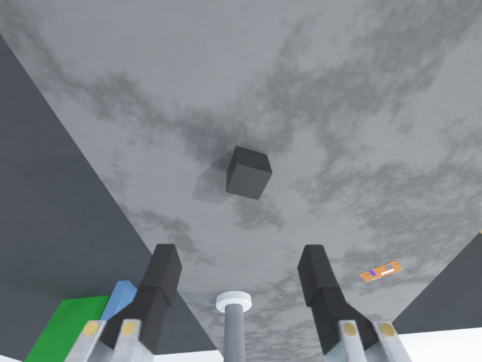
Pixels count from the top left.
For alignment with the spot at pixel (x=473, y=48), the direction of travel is right.
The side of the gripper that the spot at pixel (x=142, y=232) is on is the left.
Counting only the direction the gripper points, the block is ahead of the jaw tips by 117mm.
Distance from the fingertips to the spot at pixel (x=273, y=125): 167mm.
